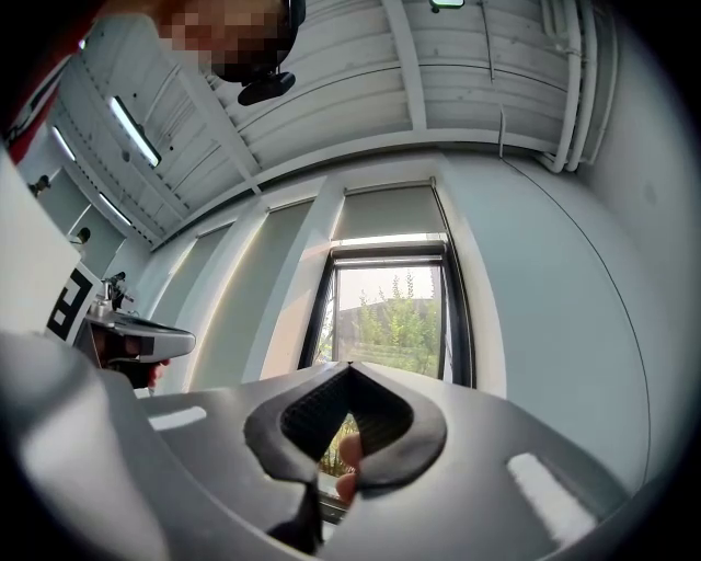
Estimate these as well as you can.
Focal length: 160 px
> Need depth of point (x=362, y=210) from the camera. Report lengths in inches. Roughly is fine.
roughly 47 inches
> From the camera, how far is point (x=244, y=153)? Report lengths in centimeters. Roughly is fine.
roughly 133 centimeters
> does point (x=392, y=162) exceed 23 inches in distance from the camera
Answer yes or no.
yes
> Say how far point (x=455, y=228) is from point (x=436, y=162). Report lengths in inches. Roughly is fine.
roughly 24 inches
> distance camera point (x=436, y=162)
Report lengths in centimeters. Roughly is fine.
roughly 99 centimeters
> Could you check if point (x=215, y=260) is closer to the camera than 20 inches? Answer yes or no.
no
